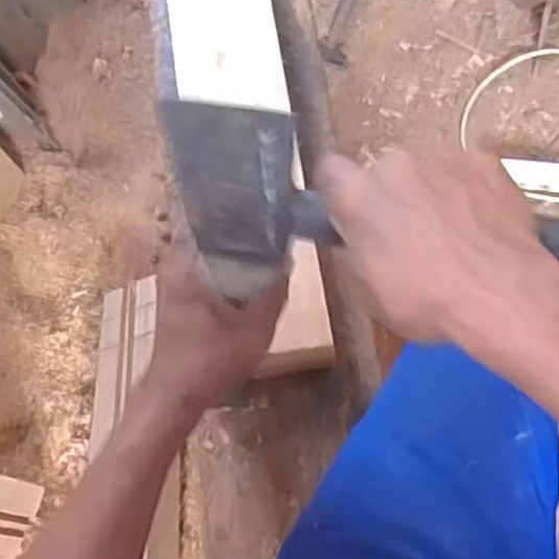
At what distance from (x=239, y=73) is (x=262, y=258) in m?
0.309

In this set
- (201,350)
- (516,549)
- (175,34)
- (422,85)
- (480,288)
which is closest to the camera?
(480,288)

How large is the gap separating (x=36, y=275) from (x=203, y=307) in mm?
750

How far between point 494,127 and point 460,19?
241mm

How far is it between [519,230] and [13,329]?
85.4 cm

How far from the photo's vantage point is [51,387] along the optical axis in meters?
0.996

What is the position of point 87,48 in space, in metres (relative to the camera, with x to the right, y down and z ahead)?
(-0.368, -0.443, 1.303)

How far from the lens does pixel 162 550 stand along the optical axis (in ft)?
2.600

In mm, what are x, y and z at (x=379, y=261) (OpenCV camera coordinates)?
(48, -9, 349)

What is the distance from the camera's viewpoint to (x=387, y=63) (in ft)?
4.606

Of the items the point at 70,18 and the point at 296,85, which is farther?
the point at 70,18

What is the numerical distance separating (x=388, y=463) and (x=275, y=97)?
1.143 feet

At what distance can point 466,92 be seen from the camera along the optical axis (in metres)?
1.393

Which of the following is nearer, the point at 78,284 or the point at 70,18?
the point at 78,284

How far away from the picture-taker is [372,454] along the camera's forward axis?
531mm

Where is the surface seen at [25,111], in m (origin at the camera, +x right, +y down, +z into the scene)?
(-0.443, -0.293, 1.184)

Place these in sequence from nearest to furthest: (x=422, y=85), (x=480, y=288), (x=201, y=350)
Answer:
(x=480, y=288), (x=201, y=350), (x=422, y=85)

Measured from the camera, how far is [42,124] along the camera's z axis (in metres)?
1.233

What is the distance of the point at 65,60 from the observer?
1286 millimetres

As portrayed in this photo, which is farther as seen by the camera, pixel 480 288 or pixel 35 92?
pixel 35 92

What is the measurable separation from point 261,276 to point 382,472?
181 millimetres

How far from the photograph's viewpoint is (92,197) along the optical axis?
3.757 feet

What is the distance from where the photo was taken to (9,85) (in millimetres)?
1165
